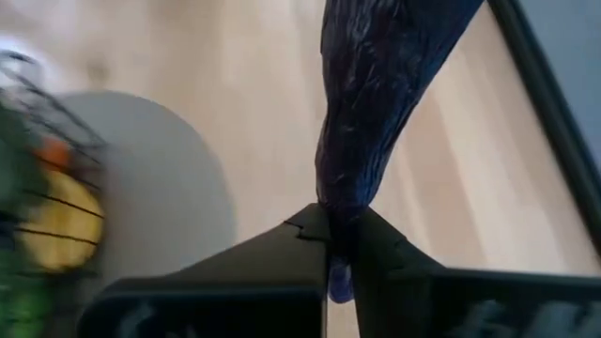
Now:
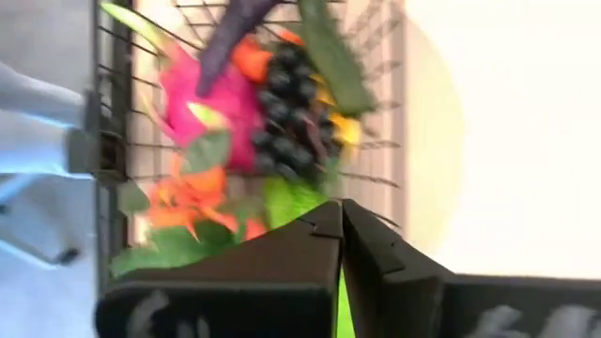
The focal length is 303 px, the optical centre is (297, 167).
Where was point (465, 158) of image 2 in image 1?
[227, 218]
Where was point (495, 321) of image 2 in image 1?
on the gripper
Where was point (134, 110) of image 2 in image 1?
out of view
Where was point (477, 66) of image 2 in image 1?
[231, 128]
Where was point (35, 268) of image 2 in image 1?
out of view
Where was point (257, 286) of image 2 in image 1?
on the gripper
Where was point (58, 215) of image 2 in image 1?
out of view
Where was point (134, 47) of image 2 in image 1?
out of view
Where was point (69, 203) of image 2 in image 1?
out of view
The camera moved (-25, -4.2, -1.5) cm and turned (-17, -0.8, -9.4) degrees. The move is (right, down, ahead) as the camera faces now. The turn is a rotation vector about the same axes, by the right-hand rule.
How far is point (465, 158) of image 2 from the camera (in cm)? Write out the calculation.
In image 1: (227, 218)
Lens distortion: small
With the camera's turn undone = (227, 218) rotated by (17, 0.8, 9.4) degrees = (231, 116)
Parallax in x = 231 − 465 = -234 px
Pixels from centre = 231 − 297 = -66 px
Depth = (focal length × move right − pixels from centre × move ahead) ÷ parallax = (303 × (-25) − (-66) × (-1.5)) ÷ (-234) = (-7575 − 99) ÷ (-234) = -7674 ÷ (-234) = 32.8 cm
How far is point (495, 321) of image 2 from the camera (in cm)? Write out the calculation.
In image 1: it moves with the camera, so can't triangulate
Estimated depth ≈ 3.5 cm
